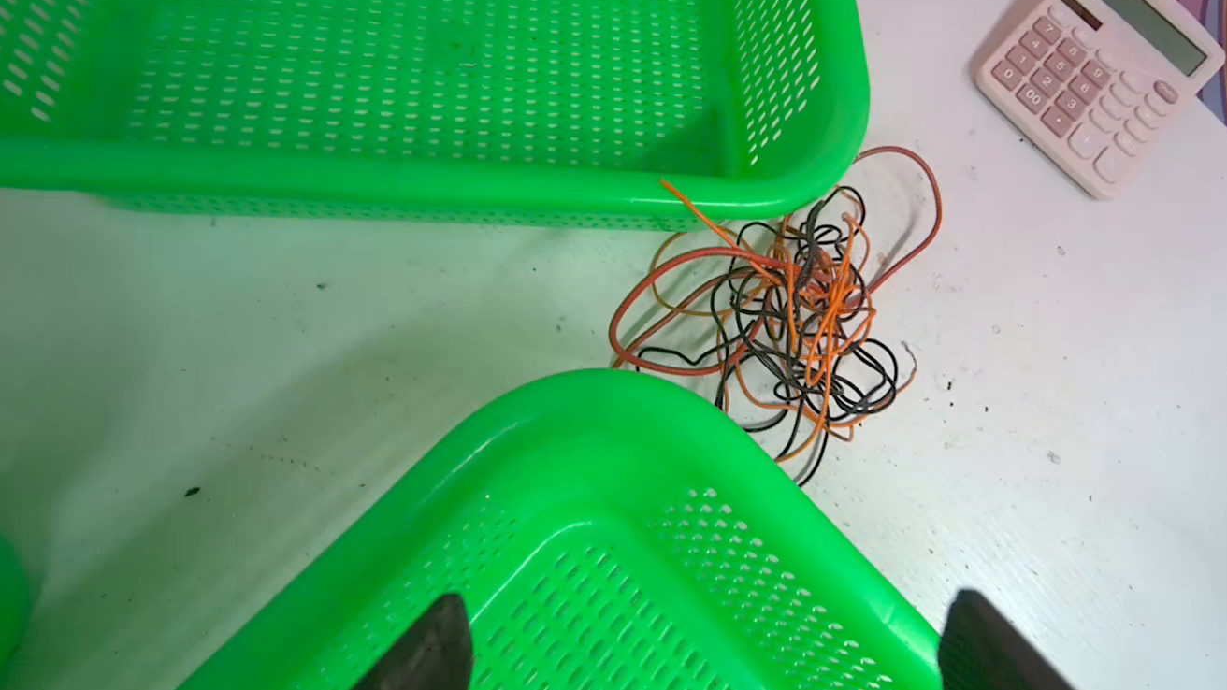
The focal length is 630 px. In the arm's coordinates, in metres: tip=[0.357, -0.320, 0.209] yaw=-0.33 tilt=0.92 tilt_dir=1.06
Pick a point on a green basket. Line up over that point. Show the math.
Green basket: pixel (107, 7)
Spot straight below the gripper: (596, 606)
Error right in the picture ≈ -0.245 m
Error up in the picture ≈ 0.238 m
Picture right, in the arm's axes = (cos(yaw), sin(yaw)) = (cos(-0.33), sin(-0.33)) = (0.946, -0.324)
Picture up, in the arm's axes = (-sin(yaw), cos(yaw)) = (0.324, 0.946)
Move = error right × picture right + error up × picture up = -0.245 × (0.946, -0.324) + 0.238 × (0.324, 0.946) = (-0.155, 0.305) m
Goal = tip + move = (0.357, -0.320) + (-0.155, 0.305) = (0.202, -0.015) m
Length of the move = √((-0.155)² + 0.305²) = 0.342 m
Lined up to begin with (within 0.02 m)? 0.342 ≥ 0.02, so no
